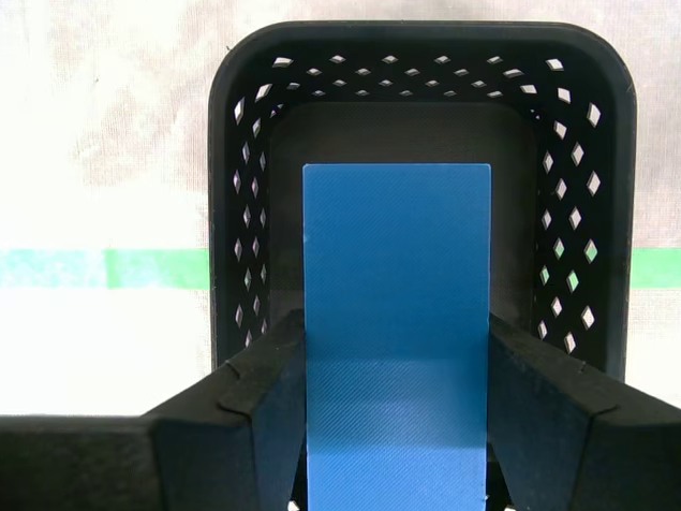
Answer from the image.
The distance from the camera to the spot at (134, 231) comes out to 198 mm.
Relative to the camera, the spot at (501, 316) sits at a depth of 193 mm.
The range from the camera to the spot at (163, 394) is 202 mm.
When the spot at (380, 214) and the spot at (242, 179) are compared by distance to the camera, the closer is the spot at (380, 214).
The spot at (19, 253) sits 200 mm from the camera.
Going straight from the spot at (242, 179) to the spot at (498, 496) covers 173 mm.
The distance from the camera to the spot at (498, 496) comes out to 182 mm.
